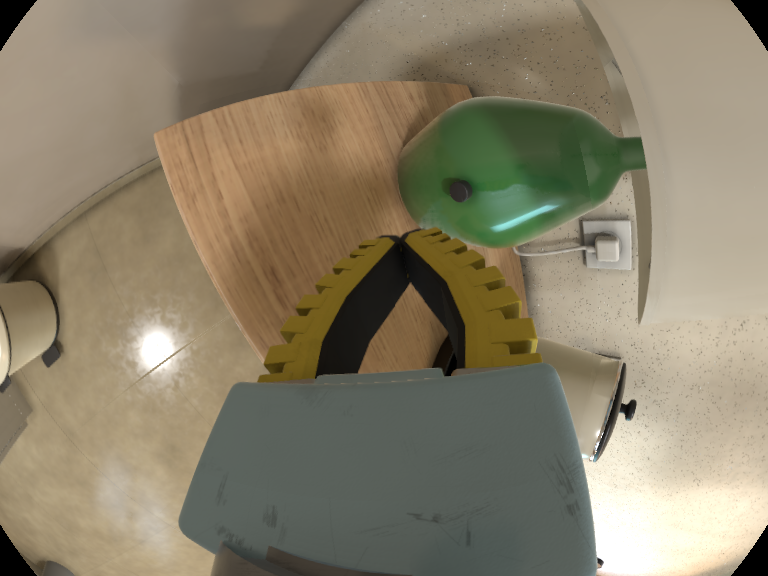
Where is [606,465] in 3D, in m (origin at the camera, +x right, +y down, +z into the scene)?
(0.677, 0.540, 0.500)

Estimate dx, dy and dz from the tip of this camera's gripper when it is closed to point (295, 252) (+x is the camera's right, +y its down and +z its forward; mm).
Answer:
(-82, -13, 68)

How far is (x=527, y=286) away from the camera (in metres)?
0.49

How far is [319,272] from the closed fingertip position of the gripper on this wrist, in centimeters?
10.5

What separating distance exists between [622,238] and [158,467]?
1.52 m

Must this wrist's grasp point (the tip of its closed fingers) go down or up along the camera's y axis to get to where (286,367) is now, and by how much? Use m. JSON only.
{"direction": "down", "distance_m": 0.040}

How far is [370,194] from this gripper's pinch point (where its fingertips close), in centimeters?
13.4

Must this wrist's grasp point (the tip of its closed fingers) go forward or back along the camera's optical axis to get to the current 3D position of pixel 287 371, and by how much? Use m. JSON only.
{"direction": "back", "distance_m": 0.063}

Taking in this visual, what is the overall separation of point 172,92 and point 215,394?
96.7 cm

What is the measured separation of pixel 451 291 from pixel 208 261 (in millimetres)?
167

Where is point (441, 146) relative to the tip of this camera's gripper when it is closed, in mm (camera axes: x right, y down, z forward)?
(34, -97, 52)

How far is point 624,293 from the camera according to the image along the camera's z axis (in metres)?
0.34

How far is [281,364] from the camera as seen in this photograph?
0.08m

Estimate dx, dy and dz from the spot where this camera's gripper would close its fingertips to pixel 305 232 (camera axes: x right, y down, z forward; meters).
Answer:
(-0.075, -0.030, 0.072)

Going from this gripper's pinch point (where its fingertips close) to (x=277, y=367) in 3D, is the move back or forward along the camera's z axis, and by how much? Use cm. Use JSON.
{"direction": "back", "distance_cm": 5.8}

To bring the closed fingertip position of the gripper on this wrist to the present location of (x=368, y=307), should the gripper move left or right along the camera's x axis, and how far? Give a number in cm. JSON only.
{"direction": "left", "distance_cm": 1.8}

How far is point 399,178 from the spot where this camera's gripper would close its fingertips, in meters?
0.15

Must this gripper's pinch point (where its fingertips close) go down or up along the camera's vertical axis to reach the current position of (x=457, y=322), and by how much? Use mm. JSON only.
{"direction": "down", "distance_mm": 25}

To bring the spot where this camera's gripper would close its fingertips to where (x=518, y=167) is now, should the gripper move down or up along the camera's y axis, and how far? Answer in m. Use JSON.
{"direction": "up", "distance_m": 0.070}

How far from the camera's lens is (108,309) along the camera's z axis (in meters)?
0.57
